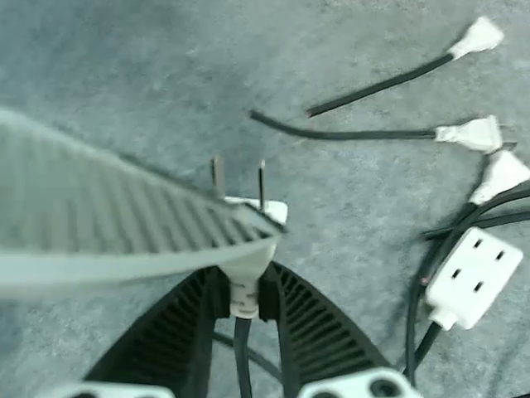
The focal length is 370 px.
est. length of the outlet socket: 5.7cm
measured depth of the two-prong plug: 12.0cm
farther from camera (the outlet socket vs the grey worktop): The grey worktop
